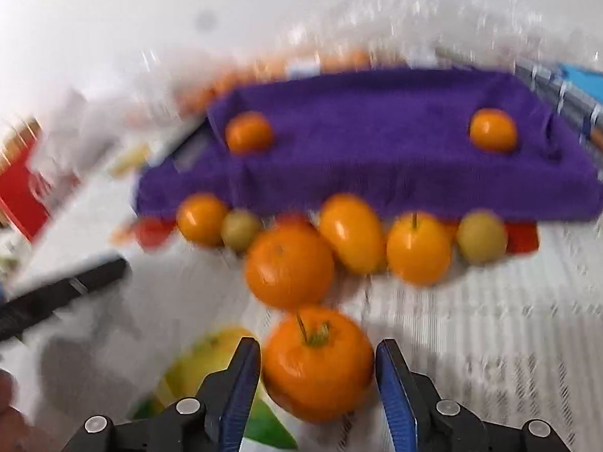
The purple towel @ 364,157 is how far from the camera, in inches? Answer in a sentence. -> The camera sees the purple towel @ 364,157 at a depth of 6.5 in.
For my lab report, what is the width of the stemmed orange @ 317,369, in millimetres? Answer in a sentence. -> The width of the stemmed orange @ 317,369 is 42 mm.
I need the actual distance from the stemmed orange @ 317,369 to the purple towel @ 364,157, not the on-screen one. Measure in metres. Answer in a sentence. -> The segment joining the stemmed orange @ 317,369 and the purple towel @ 364,157 has a length of 0.117 m.
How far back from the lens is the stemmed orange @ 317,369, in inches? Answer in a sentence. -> The stemmed orange @ 317,369 lies at roughly 3.8 in from the camera.
